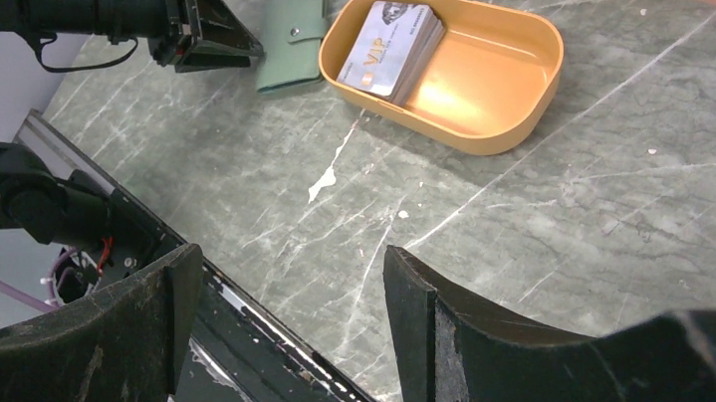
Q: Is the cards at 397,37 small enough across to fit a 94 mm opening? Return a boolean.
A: true
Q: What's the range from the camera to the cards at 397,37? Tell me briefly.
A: I'd estimate 365 mm.
